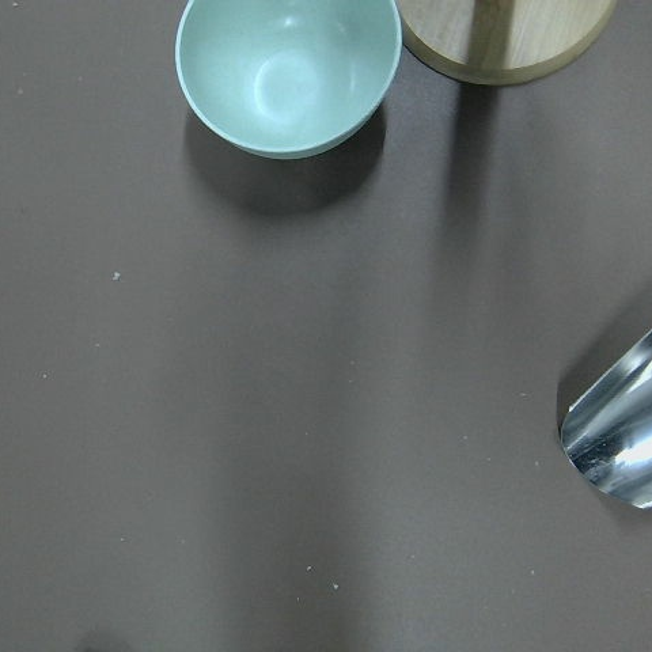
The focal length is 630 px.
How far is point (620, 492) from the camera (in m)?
0.364
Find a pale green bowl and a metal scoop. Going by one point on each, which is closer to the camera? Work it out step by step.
Pale green bowl: at (283, 75), depth ≈ 42.0 cm
Metal scoop: at (633, 433), depth ≈ 36.3 cm
Compare the depths: 36.3 < 42.0
Answer: metal scoop
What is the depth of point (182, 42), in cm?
37.9
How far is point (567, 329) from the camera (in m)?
0.386
